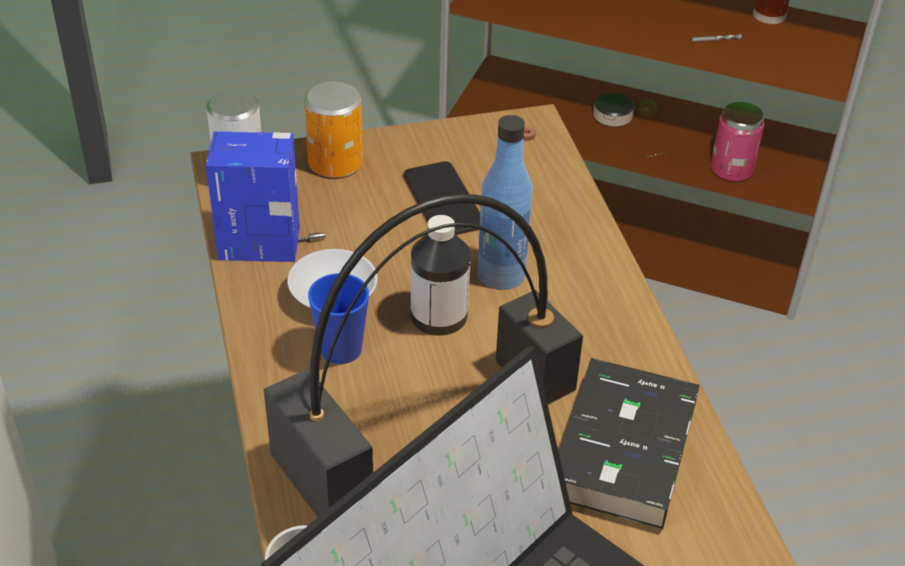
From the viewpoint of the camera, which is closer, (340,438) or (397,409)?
(340,438)

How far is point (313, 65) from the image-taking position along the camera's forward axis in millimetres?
3469

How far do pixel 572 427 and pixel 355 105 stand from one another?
546mm

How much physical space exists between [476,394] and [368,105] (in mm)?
2206

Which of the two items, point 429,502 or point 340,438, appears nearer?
point 429,502

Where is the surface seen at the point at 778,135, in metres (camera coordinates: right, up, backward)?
(0.692, 0.314, -2.822)

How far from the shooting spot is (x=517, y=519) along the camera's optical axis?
51.34 inches

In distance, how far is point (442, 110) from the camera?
2.793 meters

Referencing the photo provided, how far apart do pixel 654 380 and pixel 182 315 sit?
1528 millimetres

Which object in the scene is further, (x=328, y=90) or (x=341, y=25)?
(x=341, y=25)

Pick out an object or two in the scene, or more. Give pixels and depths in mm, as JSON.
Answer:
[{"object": "phone", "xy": [440, 185], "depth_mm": 1761}, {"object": "plug", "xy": [314, 237], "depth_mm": 1678}]

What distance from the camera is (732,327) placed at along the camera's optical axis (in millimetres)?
2797

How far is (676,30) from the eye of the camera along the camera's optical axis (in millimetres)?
2602

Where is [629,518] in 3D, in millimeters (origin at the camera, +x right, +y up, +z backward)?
(184, -245, -1379)

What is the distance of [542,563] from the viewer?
1.323 m

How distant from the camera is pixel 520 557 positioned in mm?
1322

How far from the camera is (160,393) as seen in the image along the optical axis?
8.609 ft

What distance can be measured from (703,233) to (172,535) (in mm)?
1363
